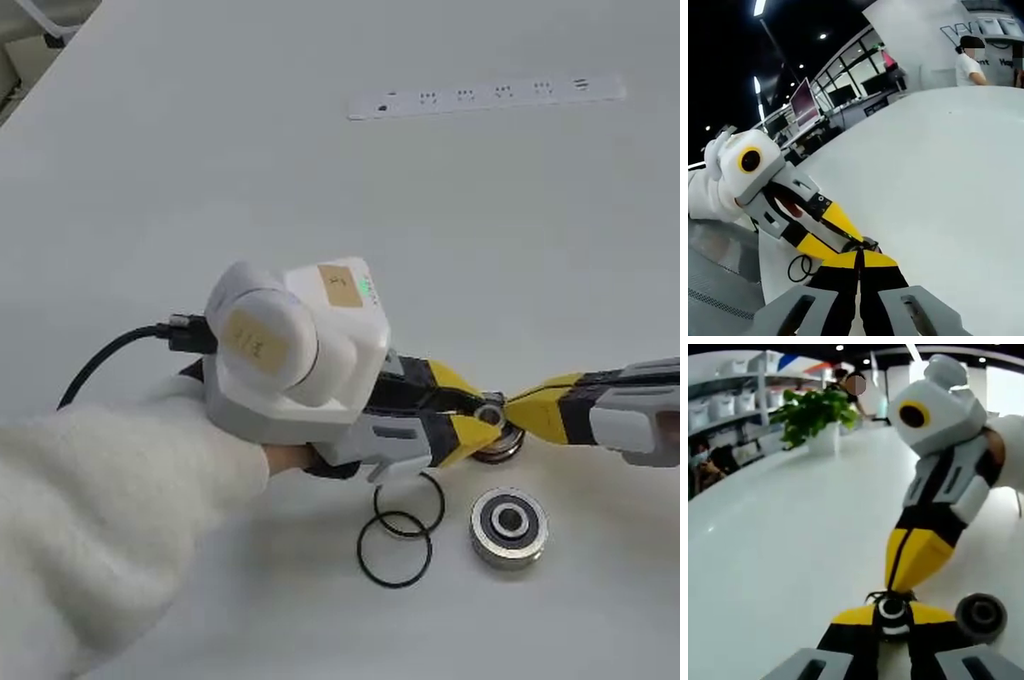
Quick one: the spot at (927, 604) or the wheel @ (892, 617), which is farther out from the camera? the spot at (927, 604)
From where the camera stands, is the spot at (754, 535) or the spot at (758, 417) closer? the spot at (754, 535)
Which of the spot at (909, 661) and the spot at (845, 518) is the camera farther from? the spot at (845, 518)
Depth to the spot at (729, 509), please. I need it in millimeters. 398 millimetres
how far the wheel @ (892, 617) from the spot at (758, 417)
I need it in millimeters. 2646 millimetres
Say the depth of the spot at (775, 478). I need it in millimeters. 548 millimetres
What is the true 3D distance from the spot at (927, 604) to the spot at (775, 478) (millimeters)? 556 millimetres
Between the spot at (729, 509) and the spot at (845, 518), what's the distance (millimeters)? 340 millimetres
